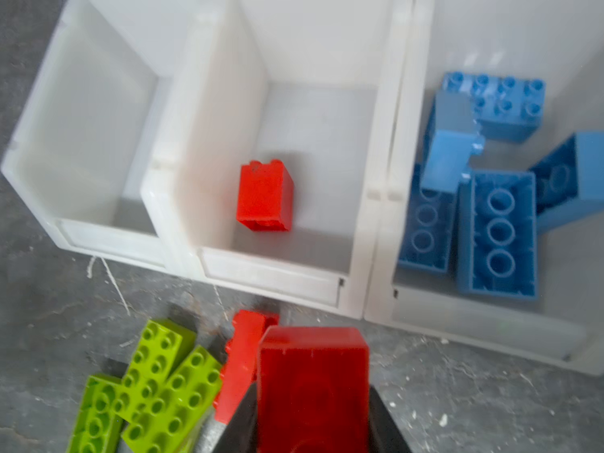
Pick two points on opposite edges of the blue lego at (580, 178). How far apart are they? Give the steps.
Real span ≈ 3.5 cm
Endpoints: (566, 140), (593, 213)
Apparent span = √((593 - 566)² + (213 - 140)²) = 78 px
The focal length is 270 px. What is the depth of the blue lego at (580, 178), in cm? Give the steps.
Depth = focal length × real span / apparent span = 270 × 3.5 / 78 = 12.1 cm
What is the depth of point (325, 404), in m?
0.07
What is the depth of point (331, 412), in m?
0.07
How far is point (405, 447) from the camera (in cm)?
6.4
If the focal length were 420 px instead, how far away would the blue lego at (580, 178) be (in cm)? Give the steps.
Depth = focal length × real span / apparent span = 420 × 3.5 / 78 = 18.8 cm
